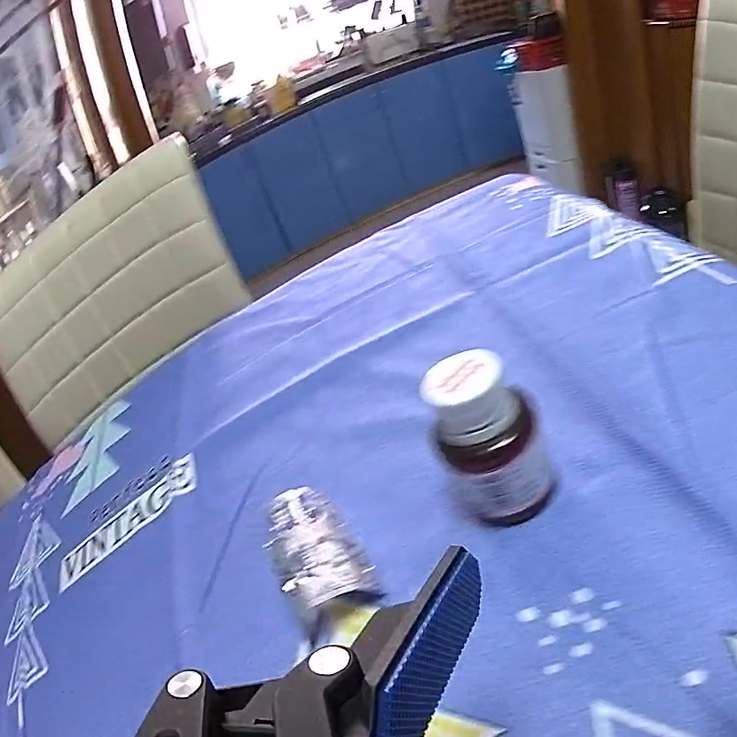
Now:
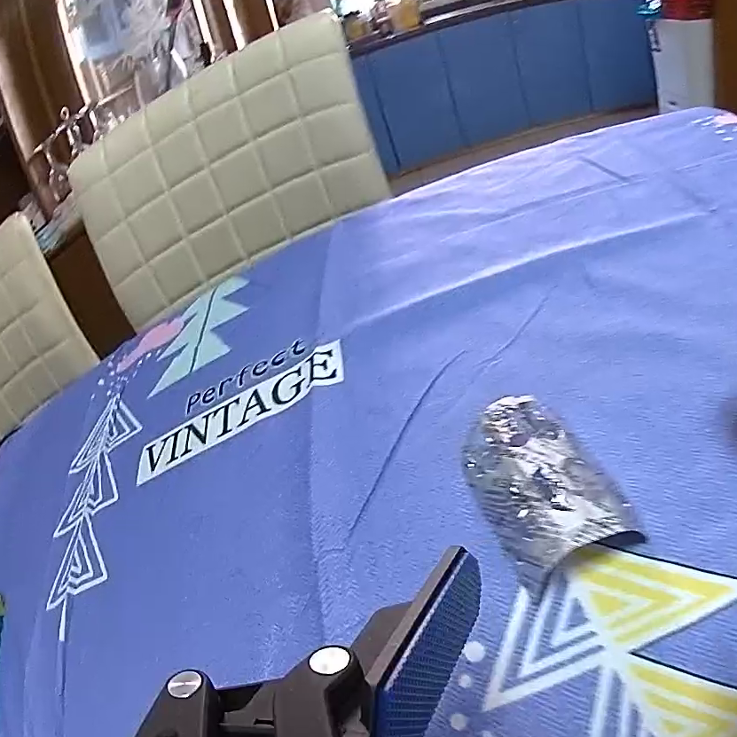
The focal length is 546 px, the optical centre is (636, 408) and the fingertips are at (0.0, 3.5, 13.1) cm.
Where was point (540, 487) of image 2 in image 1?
[299, 562]
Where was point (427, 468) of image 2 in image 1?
[248, 556]
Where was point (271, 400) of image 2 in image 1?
[147, 510]
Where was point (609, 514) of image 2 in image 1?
[346, 577]
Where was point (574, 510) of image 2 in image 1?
[320, 576]
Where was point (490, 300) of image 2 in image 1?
[294, 405]
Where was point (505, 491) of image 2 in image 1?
[280, 568]
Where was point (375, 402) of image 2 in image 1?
[215, 505]
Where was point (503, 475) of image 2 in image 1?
[277, 556]
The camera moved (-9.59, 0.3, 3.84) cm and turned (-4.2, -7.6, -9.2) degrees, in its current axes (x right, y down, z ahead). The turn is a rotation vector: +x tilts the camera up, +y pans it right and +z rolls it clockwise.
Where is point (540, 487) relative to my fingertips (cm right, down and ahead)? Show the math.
Match in image 1: (299, 562)
Lens distortion: too large to triangulate
Depth by eye ≈ 18.4 cm
Right of the camera = (x − centre x) × depth ÷ focal length = (540 − 636) × 18.4 ÷ 546 = -3.2 cm
Down from the camera = (y − centre y) × depth ÷ focal length = (487 − 408) × 18.4 ÷ 546 = 2.7 cm
Offset = (right, down, depth) − fingertips = (-3.2, 2.7, 18.4) − (0.0, 3.5, 13.1) = (-3.2, -0.8, 5.3) cm
Would the fingertips close on that exact spot? no
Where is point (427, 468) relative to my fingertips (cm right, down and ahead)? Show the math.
Match in image 1: (248, 556)
Lens distortion: too large to triangulate
Depth by eye ≈ 22.4 cm
Right of the camera ≈ -9.1 cm
Down from the camera ≈ 2.6 cm
Offset = (right, down, depth) − fingertips = (-9.1, 2.6, 22.4) − (0.0, 3.5, 13.1) = (-9.1, -0.9, 9.3) cm
Would the fingertips close on that exact spot? no
